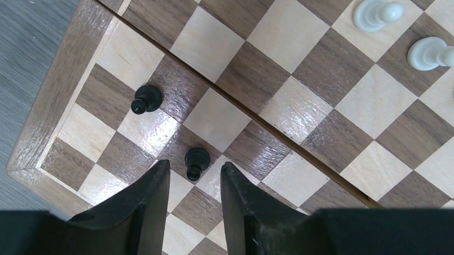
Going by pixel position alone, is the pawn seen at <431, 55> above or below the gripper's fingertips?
Above.

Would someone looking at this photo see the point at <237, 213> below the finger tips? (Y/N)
Y.

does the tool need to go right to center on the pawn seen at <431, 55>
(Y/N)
Y.

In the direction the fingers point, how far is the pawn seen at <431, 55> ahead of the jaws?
2.7cm.

